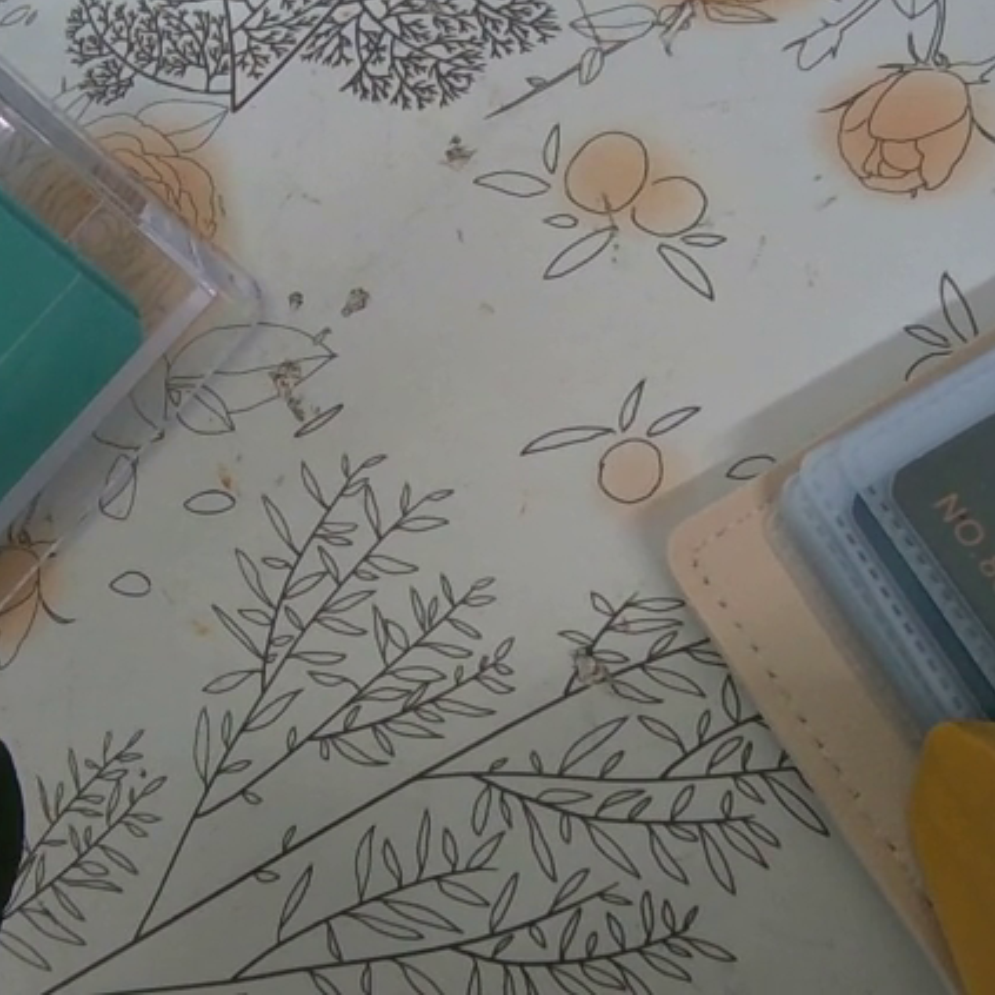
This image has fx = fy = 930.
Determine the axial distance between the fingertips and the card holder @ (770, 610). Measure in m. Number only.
0.019

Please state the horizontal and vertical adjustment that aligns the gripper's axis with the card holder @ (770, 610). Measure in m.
right 0.036 and up 0.007

